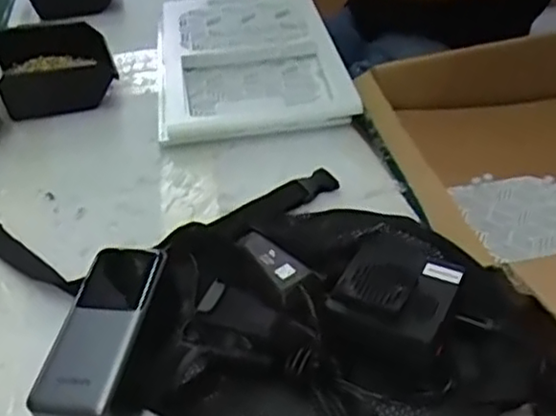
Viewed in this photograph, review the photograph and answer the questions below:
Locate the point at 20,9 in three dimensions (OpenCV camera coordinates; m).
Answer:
(-0.405, -0.313, 1.065)

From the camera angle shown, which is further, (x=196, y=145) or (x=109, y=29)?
(x=109, y=29)

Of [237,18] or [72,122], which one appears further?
[237,18]

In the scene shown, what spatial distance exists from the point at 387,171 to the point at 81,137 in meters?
0.34

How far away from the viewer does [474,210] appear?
75.8 centimetres

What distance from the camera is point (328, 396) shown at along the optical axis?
411 millimetres

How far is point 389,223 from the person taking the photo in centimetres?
55.0

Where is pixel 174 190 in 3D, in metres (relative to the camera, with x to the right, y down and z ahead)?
(-0.101, -0.017, 0.664)

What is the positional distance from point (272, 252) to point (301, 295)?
0.143 feet

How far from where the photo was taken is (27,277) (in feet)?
1.82

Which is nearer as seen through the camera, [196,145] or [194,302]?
[194,302]

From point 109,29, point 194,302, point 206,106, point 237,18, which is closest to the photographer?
point 194,302

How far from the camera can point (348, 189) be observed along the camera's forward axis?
2.086 feet

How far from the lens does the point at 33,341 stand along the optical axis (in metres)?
0.50

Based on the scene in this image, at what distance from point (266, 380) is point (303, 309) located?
0.165ft

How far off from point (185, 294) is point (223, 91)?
1.114 feet

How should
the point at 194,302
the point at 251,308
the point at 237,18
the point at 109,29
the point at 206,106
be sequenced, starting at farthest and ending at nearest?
the point at 109,29 → the point at 237,18 → the point at 206,106 → the point at 194,302 → the point at 251,308

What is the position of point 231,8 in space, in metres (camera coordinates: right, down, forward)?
(-0.066, -0.285, 0.961)

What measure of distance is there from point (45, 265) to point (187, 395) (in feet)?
0.66

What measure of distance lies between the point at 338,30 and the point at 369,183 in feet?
2.87

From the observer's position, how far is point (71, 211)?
0.63m

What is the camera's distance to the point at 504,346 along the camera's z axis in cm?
44.8

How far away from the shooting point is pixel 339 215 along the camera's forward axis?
56.4cm
